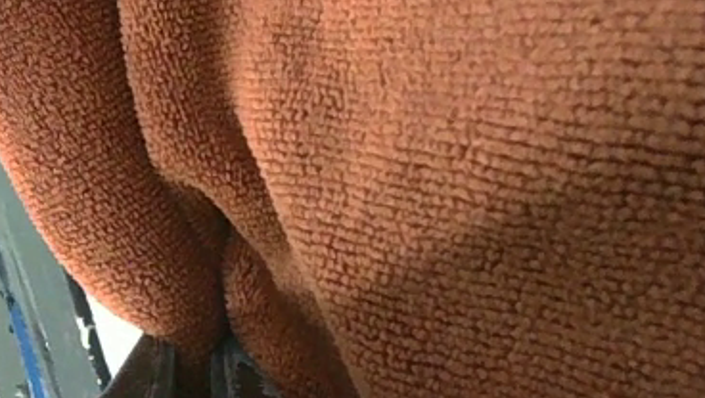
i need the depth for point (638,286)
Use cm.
Roughly 7.6 centimeters.
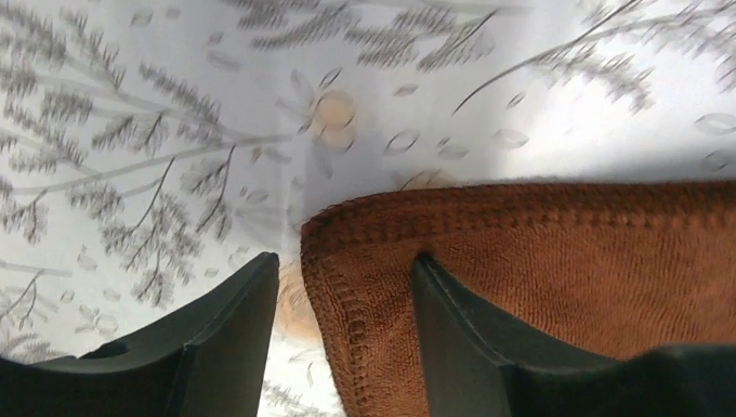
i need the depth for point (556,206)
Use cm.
Roughly 13.9 centimeters.
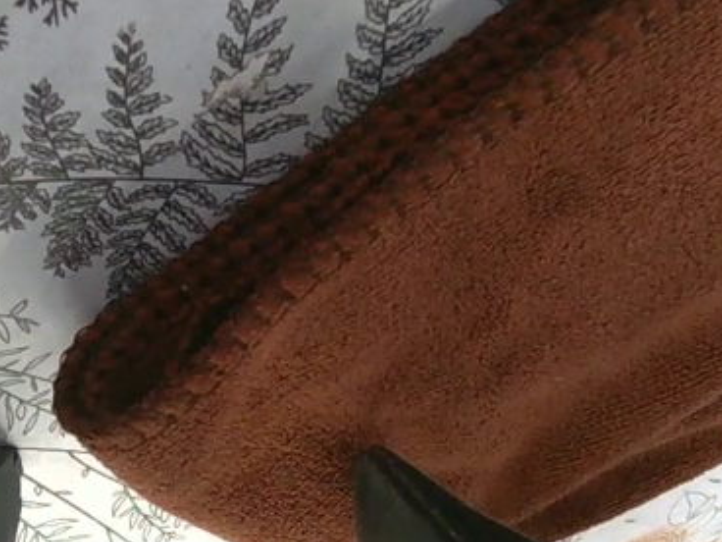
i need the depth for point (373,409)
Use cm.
Roughly 14.9 centimeters.
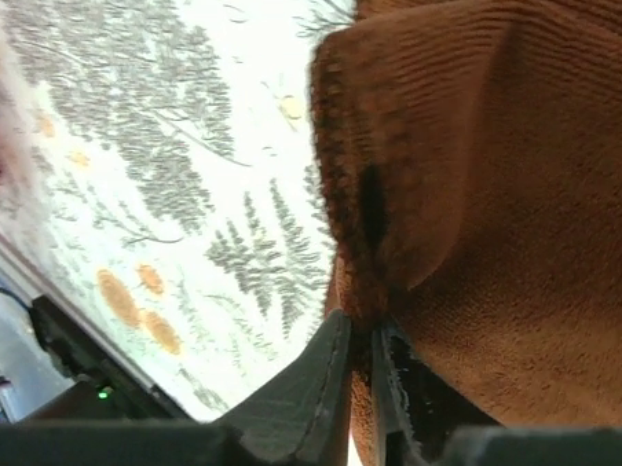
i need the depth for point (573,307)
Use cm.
Roughly 12.4 centimeters.
